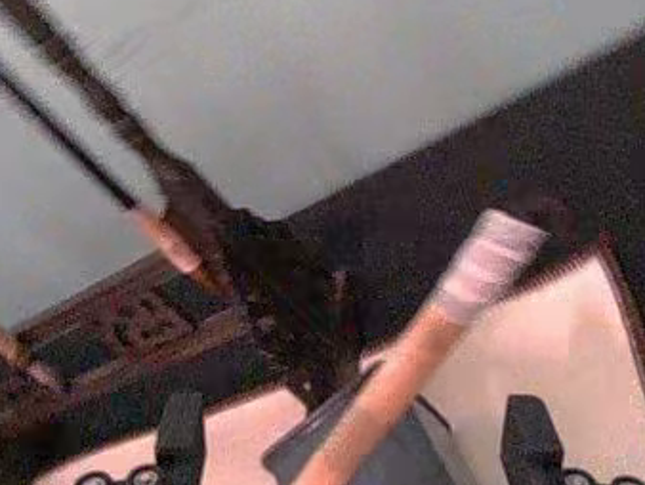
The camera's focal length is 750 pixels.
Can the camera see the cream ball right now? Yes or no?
No.
